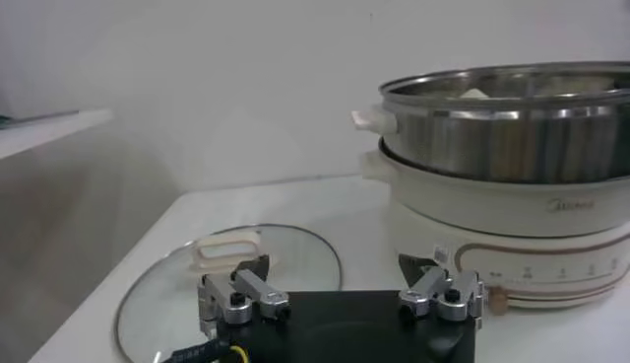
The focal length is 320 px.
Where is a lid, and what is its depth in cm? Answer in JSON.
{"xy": [156, 325], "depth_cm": 37.0}
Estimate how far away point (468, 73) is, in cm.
48.6
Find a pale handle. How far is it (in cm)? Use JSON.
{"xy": [375, 120], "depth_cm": 36.0}
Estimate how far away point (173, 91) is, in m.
0.653
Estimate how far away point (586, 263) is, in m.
0.298
